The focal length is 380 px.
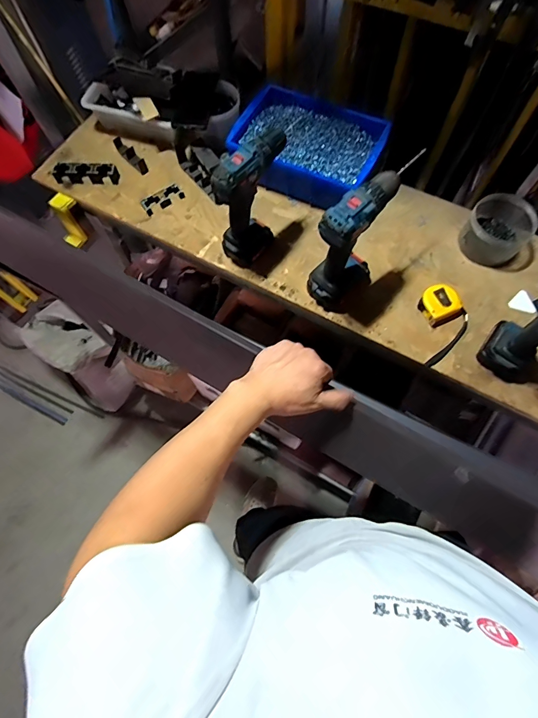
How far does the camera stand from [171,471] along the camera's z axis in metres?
0.360

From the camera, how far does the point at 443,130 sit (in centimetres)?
93.0

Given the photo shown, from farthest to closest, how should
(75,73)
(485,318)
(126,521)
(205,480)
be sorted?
(75,73) > (485,318) > (205,480) > (126,521)

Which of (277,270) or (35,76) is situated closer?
(277,270)

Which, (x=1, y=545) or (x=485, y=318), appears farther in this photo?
(x=1, y=545)

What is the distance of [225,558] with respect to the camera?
0.977 ft

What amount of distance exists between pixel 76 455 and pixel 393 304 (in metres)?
1.408

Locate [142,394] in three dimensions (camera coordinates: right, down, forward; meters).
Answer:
(-0.524, 0.148, 1.592)

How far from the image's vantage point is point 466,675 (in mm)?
212

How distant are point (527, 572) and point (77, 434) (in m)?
1.574

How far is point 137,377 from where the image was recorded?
1.335 metres

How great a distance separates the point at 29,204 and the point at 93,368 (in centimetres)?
71.7

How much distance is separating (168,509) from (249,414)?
14.1 centimetres

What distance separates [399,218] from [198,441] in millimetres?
652

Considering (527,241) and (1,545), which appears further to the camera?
(1,545)

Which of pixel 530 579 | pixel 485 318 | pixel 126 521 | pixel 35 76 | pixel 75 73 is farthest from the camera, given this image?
pixel 75 73

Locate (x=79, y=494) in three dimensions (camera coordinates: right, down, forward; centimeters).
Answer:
(-71.2, 50.7, 144.0)

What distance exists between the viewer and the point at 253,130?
0.815 meters

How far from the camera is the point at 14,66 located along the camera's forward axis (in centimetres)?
86.4

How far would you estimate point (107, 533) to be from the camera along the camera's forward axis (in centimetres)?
31.9

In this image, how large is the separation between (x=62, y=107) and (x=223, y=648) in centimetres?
115.2

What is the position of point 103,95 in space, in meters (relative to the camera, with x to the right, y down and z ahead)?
(-0.388, -0.617, 0.898)

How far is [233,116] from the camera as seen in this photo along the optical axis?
0.837 metres
